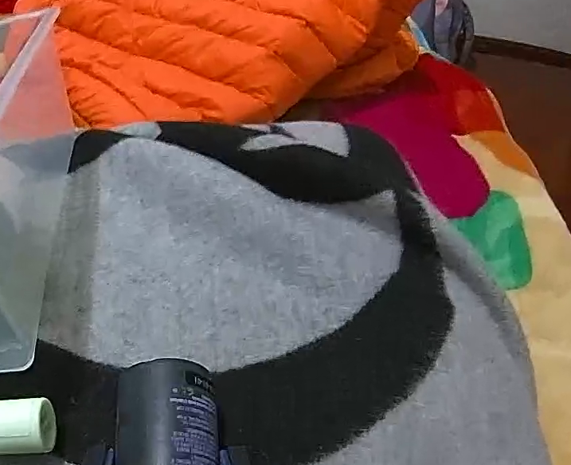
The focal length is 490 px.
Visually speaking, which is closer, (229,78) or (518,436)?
(518,436)

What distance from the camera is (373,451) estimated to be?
12.7 centimetres

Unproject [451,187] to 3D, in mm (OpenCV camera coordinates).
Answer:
(154, -47, 436)

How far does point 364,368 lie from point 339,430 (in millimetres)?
22

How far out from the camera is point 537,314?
353 mm

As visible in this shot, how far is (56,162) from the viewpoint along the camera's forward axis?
0.626 feet

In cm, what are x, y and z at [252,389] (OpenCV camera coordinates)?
(-0.9, 4.6, 13.9)

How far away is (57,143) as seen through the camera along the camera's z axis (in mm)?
195

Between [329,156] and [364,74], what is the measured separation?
0.32 metres

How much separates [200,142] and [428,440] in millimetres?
149

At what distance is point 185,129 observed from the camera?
220 millimetres

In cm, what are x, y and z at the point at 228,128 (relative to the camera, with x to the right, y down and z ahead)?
(-2.4, -4.7, 22.0)

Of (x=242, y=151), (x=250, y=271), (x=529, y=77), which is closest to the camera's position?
(x=250, y=271)

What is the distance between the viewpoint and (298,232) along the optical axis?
0.18m

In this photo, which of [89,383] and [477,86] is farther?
[477,86]

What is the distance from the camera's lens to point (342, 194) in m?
0.20

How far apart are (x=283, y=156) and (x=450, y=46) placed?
158.3 cm

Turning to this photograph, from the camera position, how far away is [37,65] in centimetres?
16.0

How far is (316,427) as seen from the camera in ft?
0.43

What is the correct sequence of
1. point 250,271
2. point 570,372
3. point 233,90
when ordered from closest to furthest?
1. point 250,271
2. point 570,372
3. point 233,90

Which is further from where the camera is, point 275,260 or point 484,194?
point 484,194

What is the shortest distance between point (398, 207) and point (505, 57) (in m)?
2.16
